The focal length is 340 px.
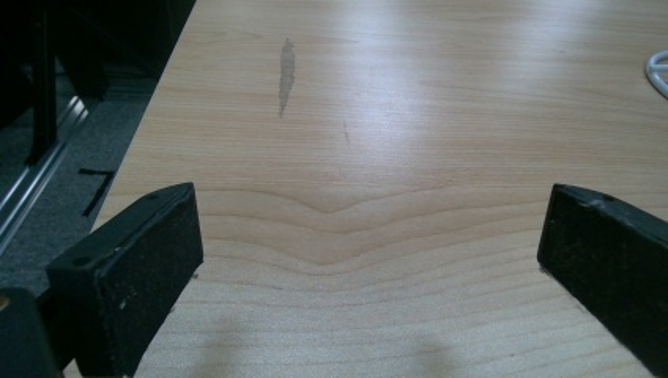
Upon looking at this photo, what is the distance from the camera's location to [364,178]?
6.42 inches

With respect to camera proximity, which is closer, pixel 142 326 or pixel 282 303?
pixel 142 326

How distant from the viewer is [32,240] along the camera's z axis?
2.654 ft

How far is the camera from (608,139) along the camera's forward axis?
20.4 centimetres

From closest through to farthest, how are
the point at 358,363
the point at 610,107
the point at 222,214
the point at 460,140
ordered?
the point at 358,363 → the point at 222,214 → the point at 460,140 → the point at 610,107

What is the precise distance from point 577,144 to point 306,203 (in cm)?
16.4

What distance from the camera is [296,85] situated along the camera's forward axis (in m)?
0.209

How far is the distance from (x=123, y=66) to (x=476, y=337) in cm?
148.5

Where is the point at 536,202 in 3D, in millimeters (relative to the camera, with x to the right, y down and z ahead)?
(97, 6, 164)

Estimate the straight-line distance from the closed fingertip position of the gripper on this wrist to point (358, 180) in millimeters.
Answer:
51

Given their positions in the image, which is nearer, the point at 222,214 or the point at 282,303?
the point at 282,303

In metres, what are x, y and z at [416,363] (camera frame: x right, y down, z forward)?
(0.027, 0.057, 0.111)

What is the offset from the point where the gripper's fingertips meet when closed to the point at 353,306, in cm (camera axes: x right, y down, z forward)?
(-0.3, 4.0, 1.0)

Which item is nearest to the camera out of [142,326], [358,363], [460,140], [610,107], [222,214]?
[142,326]

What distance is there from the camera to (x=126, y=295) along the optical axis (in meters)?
0.063

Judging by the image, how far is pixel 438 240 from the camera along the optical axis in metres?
0.144

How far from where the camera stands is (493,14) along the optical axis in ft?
1.046

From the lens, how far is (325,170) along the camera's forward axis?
6.47 inches

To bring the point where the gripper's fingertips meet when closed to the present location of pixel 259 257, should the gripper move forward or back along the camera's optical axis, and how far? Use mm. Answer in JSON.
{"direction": "forward", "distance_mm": 20}

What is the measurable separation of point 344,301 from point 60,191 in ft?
3.523

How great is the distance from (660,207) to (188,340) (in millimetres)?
222

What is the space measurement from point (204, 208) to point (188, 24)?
0.175m

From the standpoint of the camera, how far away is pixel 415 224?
0.485 ft

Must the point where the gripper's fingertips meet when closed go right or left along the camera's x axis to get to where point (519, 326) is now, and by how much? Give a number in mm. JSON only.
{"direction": "right", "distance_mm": 57}

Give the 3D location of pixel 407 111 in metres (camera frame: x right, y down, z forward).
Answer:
(0.043, -0.046, 0.203)

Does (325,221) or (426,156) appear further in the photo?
(426,156)

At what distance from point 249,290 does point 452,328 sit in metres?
0.073
